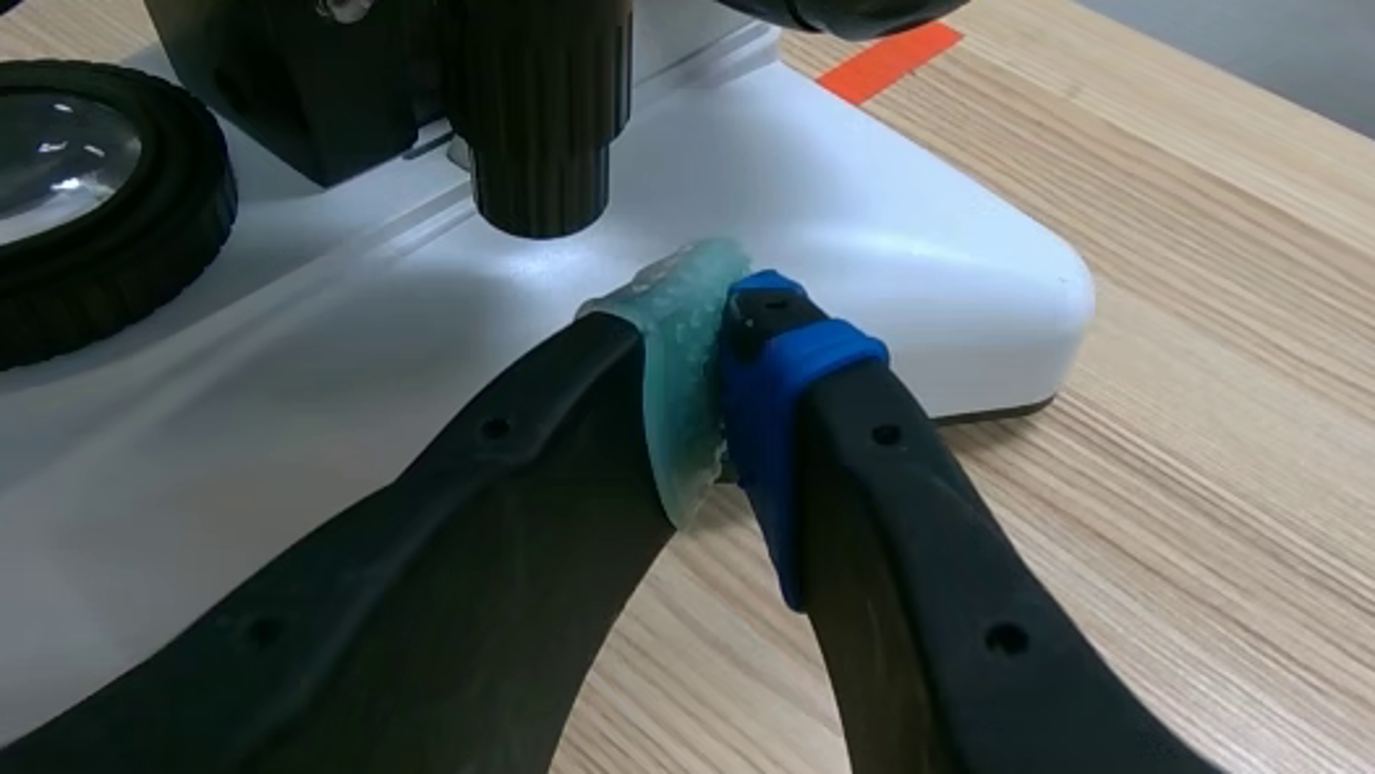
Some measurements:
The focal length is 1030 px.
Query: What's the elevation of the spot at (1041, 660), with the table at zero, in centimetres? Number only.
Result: 13.7
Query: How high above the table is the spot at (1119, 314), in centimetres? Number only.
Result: 0.0
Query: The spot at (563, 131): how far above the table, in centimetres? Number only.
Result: 10.7
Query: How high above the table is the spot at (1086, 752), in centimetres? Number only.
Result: 14.0
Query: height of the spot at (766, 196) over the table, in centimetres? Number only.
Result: 5.7
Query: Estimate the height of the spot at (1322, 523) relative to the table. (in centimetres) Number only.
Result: 0.0
